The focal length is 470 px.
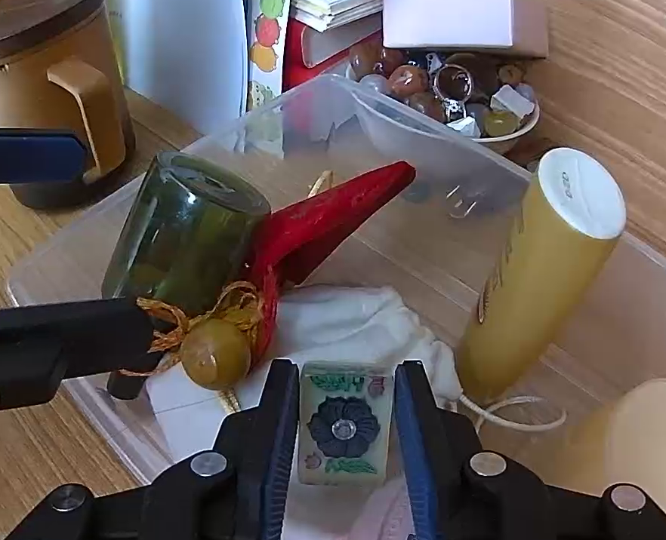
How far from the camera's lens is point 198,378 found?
0.120 metres

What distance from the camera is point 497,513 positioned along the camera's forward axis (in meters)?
0.066

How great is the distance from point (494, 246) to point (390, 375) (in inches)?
5.18

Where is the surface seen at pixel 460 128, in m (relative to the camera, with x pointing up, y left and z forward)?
(0.069, -0.062, 0.215)

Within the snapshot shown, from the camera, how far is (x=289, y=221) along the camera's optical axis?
151 mm

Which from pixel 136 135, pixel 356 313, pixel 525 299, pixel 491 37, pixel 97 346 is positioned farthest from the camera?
pixel 136 135

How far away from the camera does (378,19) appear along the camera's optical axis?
235 mm

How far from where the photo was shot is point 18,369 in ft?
0.224

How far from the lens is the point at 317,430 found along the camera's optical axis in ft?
0.412

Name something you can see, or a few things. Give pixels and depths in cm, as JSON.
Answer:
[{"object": "tile", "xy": [343, 425], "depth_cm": 12.6}, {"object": "white pouch", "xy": [349, 323], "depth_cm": 14.8}]

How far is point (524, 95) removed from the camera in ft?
0.754

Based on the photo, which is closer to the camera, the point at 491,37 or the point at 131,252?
the point at 131,252

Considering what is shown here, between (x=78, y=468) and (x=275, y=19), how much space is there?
0.227 meters

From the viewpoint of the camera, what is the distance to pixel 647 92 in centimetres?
21.0

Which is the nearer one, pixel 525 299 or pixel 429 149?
pixel 525 299

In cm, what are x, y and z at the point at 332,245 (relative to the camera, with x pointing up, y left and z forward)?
(0.8, 0.0, 15.9)

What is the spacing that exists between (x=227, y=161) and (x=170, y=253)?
0.061 meters
